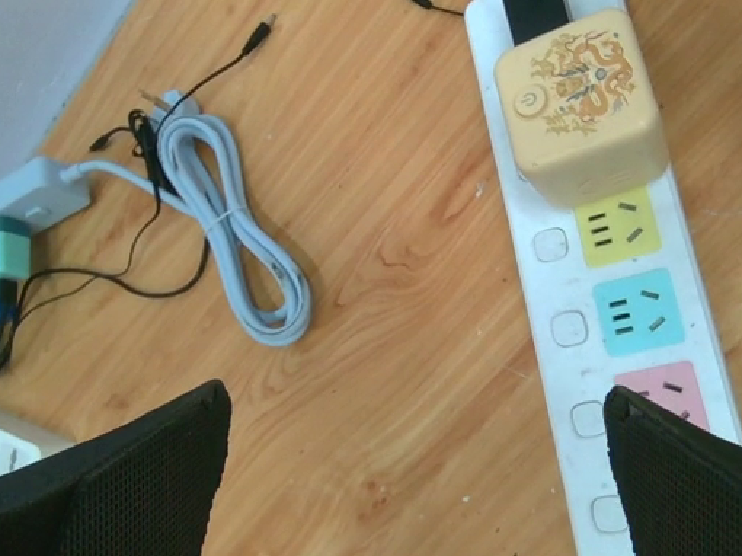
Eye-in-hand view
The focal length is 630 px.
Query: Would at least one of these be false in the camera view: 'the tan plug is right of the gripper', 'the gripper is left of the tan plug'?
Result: no
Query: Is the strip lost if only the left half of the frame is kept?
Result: yes
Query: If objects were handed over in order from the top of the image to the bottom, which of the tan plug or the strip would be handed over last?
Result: the strip
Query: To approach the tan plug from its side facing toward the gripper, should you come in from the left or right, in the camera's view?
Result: left
